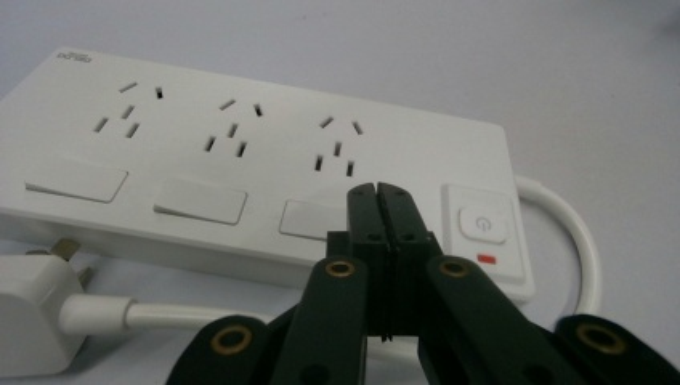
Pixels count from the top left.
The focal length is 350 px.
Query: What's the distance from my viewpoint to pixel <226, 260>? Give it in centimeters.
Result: 12.1
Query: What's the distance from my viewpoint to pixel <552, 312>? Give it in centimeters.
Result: 14.0
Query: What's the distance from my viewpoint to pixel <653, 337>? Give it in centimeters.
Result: 13.9
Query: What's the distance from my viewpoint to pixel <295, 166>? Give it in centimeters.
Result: 13.7
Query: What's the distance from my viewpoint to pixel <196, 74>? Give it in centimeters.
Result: 16.0
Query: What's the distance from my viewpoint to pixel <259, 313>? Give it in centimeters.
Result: 12.5
